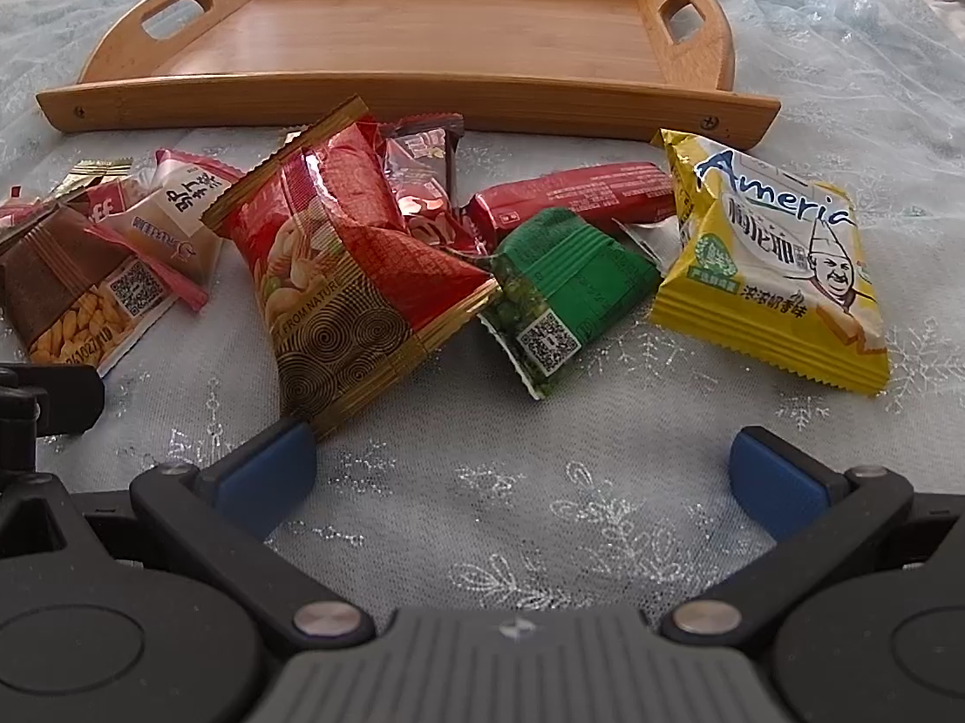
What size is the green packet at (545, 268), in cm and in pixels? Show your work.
Real size ≈ 3.7 cm
Endpoints: (514, 232), (602, 333)
Size in pixels = √((602 − 514)² + (333 − 232)²) = 134 px
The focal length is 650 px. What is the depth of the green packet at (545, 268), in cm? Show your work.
Distance from the camera = focal length × real size ÷ size in pixels = 650 × 3.7 ÷ 134 = 17.9 cm
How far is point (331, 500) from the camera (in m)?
0.133
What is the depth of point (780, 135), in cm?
28.2
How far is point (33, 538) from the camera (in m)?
0.066
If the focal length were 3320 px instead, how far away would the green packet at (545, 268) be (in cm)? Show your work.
Distance from the camera = focal length × real size ÷ size in pixels = 3320 × 3.7 ÷ 134 = 91.7 cm
